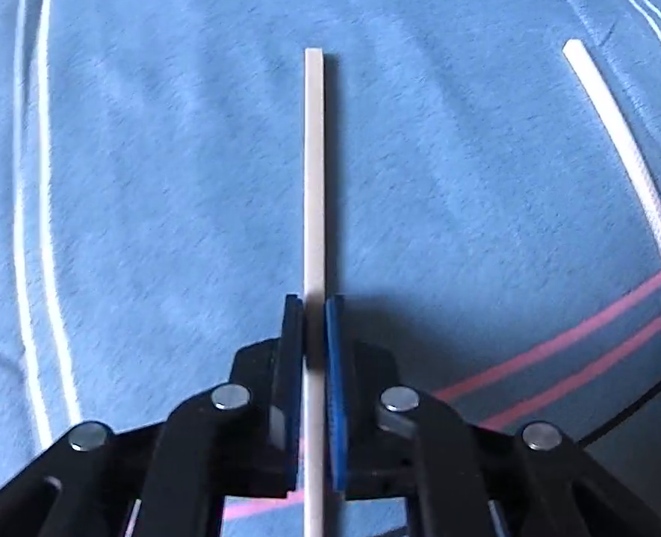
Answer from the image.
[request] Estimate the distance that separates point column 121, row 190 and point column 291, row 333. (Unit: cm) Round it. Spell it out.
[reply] Eight centimetres
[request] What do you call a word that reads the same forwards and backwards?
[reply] A palindrome
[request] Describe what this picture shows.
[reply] A black two-fingered gripper holds a thin, pale stick above a blue cloth with white and pink stripes, with a white strip lying off to the right.
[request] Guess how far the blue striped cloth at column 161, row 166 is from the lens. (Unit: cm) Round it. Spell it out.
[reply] Fifteen centimetres
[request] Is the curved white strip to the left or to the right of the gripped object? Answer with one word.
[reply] Right
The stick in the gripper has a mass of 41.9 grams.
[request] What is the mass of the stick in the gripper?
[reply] The stick in the gripper has a mass of 41.9 grams.
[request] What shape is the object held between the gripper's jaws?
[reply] It is a long, thin, straight bar.
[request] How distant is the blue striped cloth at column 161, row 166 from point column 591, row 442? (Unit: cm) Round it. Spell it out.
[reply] Seventeen centimetres
